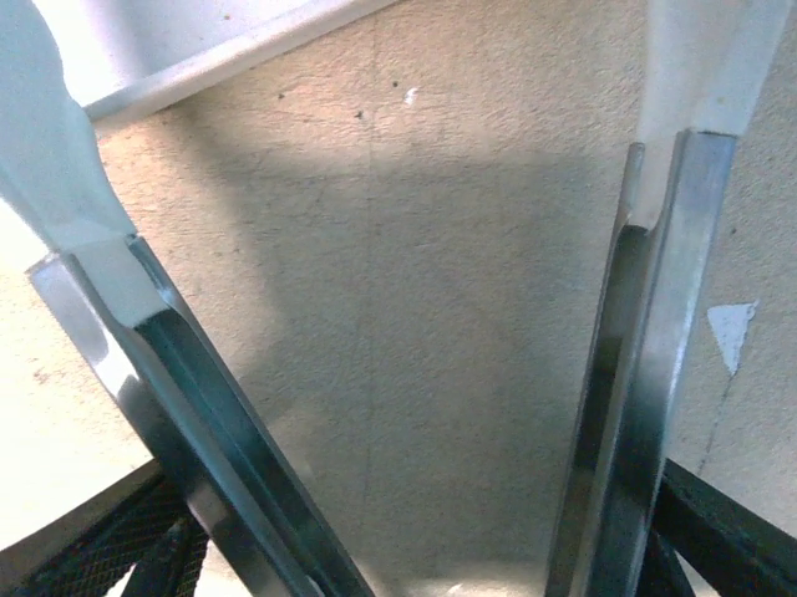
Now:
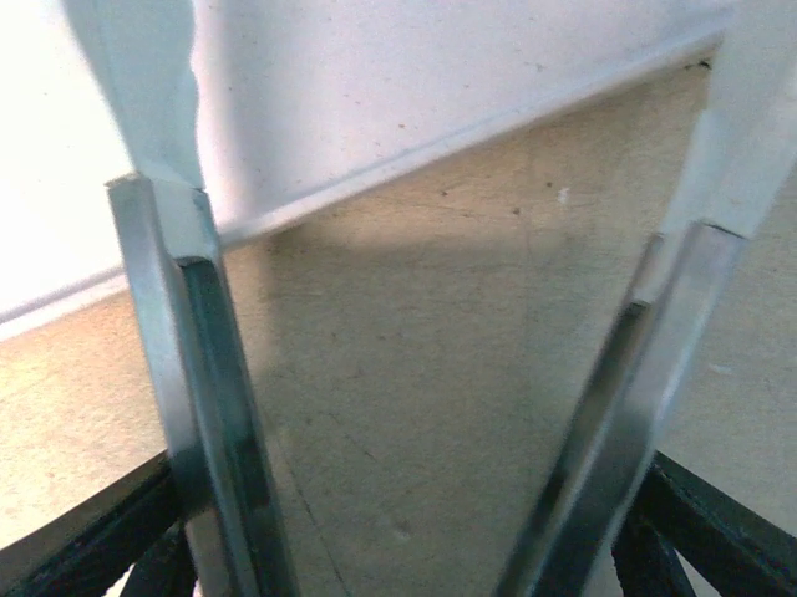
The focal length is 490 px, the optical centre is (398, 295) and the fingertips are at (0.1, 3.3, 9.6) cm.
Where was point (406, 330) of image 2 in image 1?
[244, 245]
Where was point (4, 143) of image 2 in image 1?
out of view
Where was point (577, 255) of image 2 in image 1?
[423, 163]
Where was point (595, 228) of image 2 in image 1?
[444, 132]
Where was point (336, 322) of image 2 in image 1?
[172, 239]
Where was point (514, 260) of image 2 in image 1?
[357, 169]
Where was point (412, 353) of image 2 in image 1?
[252, 270]
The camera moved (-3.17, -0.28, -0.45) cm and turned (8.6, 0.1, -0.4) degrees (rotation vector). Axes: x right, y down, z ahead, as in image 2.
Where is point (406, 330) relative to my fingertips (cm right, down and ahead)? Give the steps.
In image 1: (244, 245)
Lens distortion: small
Corrected for the turn = (244, 245) rotated by (-8.6, -0.1, 0.4) degrees = (244, 318)
Disparity in x = 244 - 406 = -162 px
Pixels from centre = 244 - 398 = -154 px
Depth = (focal length · move right - pixels from centre · move ahead) / disparity = (490 · (-3.17) - (-154) · (-0.45)) / (-162) = (-1553.3 - 69.3) / (-162) = -1622.6 / (-162) = 10.0 cm
Right of the camera = (x - centre x) · depth / focal length = (406 - 398) · 10.0 / 490 = 0.2 cm
Down from the camera = (y - centre y) · depth / focal length = (330 - 295) · 10.0 / 490 = 0.7 cm
Offset = (right, down, depth) - fingertips = (0.2, 0.7, 10.0) - (0.1, 3.3, 9.6) = (0.1, -2.6, 0.4) cm
Between the fingers? no
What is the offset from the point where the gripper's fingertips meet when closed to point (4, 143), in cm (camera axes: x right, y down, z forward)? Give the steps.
In image 1: out of view, so can't triangulate
Depth by eye ≈ 10.2 cm
Right of the camera = (x - centre x) · depth / focal length = (4 - 398) · 10.2 / 490 = -8.2 cm
Down from the camera = (y - centre y) · depth / focal length = (143 - 295) · 10.2 / 490 = -3.2 cm
Offset = (right, down, depth) - fingertips = (-8.2, -3.2, 10.2) - (0.1, 3.3, 9.6) = (-8.3, -6.5, 0.6) cm
Between the fingers? no
